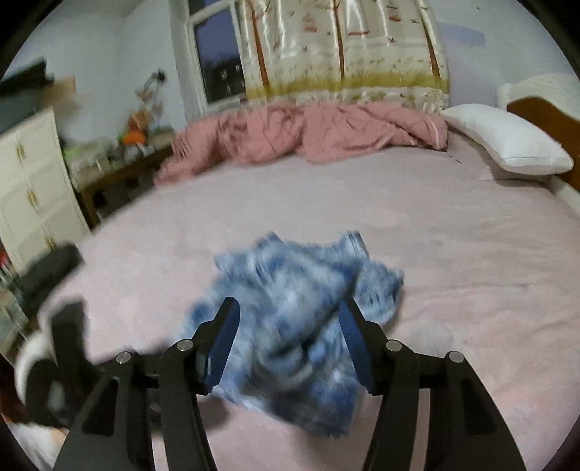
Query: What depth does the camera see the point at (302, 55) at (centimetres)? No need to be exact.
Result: 89
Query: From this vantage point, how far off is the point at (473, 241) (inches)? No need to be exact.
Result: 12
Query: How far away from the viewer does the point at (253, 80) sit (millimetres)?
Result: 1053
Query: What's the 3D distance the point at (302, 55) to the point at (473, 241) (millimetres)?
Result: 1218
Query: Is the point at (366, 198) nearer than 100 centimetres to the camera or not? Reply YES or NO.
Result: YES.
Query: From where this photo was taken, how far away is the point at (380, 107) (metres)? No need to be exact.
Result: 0.86
